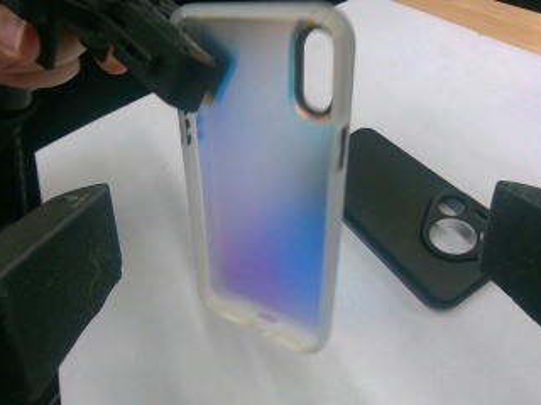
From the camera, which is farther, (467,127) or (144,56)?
(467,127)

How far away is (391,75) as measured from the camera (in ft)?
1.269

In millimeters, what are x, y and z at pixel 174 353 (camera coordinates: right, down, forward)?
(-64, 101, 245)

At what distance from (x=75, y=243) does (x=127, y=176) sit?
335 mm

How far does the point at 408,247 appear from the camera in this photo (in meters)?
0.242

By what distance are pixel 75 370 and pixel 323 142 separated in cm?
24.0

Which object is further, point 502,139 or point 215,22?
point 502,139

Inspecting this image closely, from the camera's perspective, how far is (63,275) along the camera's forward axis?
0.065 meters

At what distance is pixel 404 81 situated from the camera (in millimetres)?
375

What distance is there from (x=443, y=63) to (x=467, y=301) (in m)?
0.265

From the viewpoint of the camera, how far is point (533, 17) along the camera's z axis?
430mm

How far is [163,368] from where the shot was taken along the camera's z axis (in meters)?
0.240

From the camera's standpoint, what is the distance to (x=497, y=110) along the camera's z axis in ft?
1.043

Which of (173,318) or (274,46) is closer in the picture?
(274,46)

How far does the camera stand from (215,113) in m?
0.151

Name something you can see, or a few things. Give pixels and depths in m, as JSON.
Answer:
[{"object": "case", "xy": [269, 184], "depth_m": 0.153}]

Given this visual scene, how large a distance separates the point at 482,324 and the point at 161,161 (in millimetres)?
315

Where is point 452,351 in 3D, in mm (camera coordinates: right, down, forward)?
(103, 85, 206)
